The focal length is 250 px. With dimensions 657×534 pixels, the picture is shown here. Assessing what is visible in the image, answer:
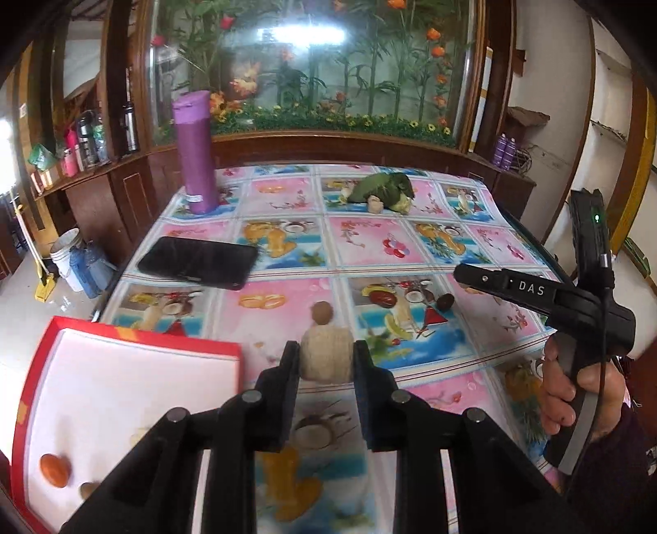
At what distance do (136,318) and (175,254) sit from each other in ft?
0.36

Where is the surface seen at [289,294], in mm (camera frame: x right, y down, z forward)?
(-41, 13, 288)

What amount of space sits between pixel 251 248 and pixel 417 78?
55.06 inches

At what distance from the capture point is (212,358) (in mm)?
213

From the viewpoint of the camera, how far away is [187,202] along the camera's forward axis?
1.433 ft

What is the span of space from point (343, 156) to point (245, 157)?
49.4 cm

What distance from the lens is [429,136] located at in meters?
1.18

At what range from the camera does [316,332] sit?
11.9 cm

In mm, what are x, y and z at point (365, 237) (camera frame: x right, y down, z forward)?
(64, -71, 386)

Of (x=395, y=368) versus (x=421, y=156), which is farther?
(x=421, y=156)

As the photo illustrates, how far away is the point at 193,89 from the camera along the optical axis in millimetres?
864

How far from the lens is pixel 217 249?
32.3 cm

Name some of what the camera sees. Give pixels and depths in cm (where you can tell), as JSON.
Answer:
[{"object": "black phone", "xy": [199, 263], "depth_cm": 29.9}, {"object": "purple bottle", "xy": [195, 152], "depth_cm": 34.2}, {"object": "orange fruit", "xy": [54, 469]}, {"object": "red-rimmed tray", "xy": [37, 353]}, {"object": "counter", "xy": [361, 242], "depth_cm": 37.5}, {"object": "small brown round fruit", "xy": [322, 311], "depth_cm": 25.4}]

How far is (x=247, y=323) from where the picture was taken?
0.838ft

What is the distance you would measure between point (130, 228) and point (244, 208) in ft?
4.00

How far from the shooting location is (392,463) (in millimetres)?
161

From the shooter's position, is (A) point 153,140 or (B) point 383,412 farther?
(A) point 153,140

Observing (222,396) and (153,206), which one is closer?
(222,396)
